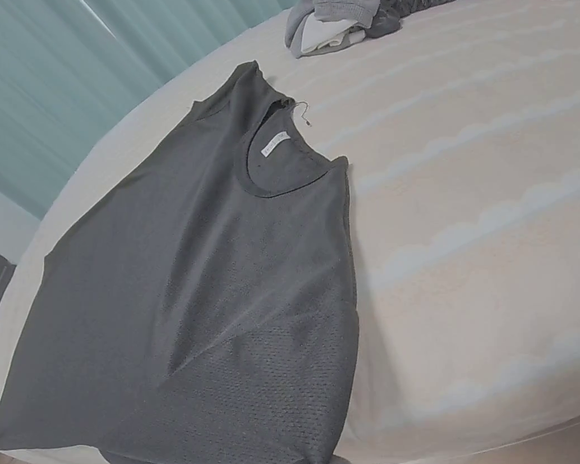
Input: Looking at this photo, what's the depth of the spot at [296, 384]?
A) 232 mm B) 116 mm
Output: B
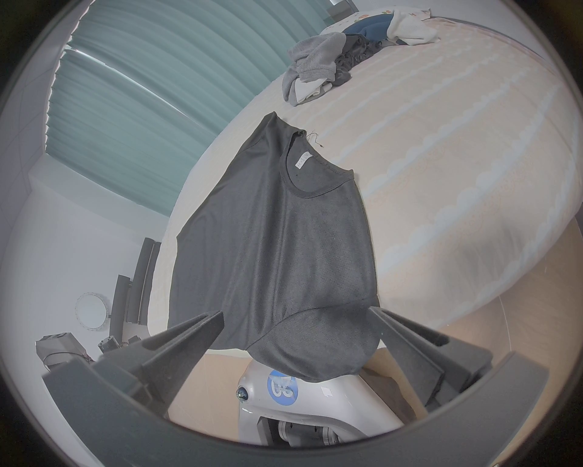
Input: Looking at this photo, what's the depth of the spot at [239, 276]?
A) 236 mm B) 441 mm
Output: A
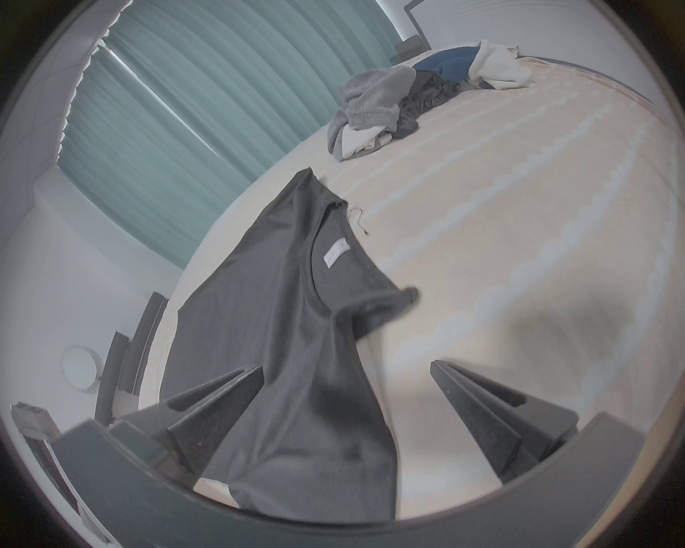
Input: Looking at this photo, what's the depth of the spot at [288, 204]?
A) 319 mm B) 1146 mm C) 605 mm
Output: A
